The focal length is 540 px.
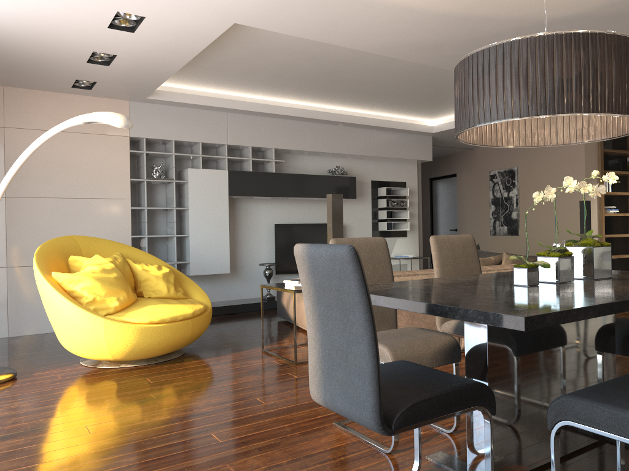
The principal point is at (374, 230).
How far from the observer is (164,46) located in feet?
14.2

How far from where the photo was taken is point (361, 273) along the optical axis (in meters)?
1.56

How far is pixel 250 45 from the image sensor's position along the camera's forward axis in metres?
4.86

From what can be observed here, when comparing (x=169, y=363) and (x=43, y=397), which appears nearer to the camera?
(x=43, y=397)

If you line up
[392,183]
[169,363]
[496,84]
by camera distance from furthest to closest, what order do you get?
[392,183] > [169,363] > [496,84]

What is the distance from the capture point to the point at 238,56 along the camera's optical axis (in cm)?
516

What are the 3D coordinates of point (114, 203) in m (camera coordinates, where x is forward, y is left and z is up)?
(5.95, 2.85, 0.29)

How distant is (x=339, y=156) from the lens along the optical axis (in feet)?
26.1

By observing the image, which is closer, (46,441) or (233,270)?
(46,441)

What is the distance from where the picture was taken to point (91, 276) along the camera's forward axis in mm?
3967

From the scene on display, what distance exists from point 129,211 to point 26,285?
4.05 feet

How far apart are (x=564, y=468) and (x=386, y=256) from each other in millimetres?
1329

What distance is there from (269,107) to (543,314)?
231 inches

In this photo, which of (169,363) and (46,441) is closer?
(46,441)

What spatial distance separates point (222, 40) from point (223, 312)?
326 centimetres

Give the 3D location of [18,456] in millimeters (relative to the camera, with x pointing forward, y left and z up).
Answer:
(2464, 1621, -1034)

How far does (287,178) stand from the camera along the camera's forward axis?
7.19m

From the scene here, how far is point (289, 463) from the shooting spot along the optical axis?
91.8 inches

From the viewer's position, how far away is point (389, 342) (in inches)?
97.1

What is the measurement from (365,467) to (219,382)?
1.66m

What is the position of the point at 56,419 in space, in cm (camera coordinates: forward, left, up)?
(296, 174, -104)

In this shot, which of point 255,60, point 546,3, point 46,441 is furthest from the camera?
point 255,60

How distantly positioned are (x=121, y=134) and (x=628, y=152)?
7.06 metres
